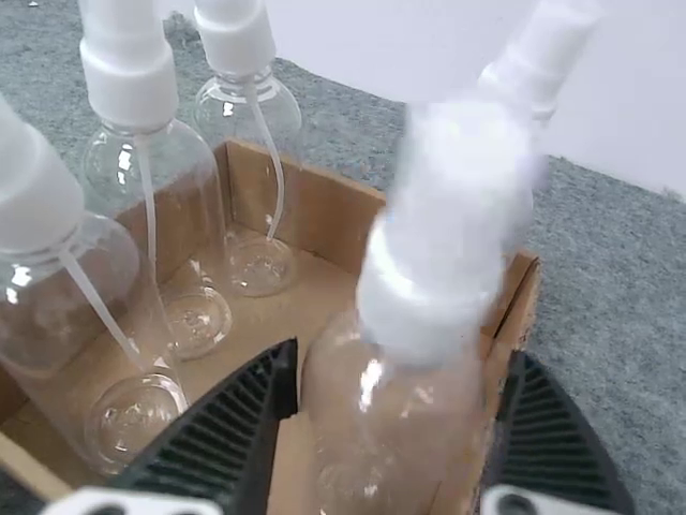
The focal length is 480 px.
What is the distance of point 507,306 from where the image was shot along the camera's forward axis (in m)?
0.230

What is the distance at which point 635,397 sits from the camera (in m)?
0.219

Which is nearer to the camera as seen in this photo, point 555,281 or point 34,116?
point 555,281

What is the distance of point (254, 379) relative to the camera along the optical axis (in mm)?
109

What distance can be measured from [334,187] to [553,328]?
12.8 centimetres

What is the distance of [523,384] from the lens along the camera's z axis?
0.108 meters

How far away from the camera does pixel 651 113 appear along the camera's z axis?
0.311 meters

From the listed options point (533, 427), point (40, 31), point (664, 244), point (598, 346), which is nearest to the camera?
point (533, 427)

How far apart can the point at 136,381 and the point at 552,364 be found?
0.184m

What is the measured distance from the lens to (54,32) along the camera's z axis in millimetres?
415

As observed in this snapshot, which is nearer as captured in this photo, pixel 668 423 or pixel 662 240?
pixel 668 423

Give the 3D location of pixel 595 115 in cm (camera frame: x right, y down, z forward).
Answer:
(16.2, -9.6, 32.5)

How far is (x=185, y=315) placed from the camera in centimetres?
22.1

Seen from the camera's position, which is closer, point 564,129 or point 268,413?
point 268,413

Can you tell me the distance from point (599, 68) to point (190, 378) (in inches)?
11.78

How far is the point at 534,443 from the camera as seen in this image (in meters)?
0.092

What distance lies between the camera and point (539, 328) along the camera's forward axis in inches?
9.39

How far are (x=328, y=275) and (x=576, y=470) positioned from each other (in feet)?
0.563

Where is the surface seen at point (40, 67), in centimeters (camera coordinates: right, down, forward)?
(-24.1, -14.8, 37.2)

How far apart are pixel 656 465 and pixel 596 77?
23.2cm

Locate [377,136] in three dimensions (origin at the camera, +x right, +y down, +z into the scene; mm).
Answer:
(18, -89, 351)

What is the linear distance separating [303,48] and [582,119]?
0.737 feet

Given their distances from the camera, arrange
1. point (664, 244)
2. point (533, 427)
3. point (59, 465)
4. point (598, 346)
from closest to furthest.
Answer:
point (533, 427)
point (59, 465)
point (598, 346)
point (664, 244)
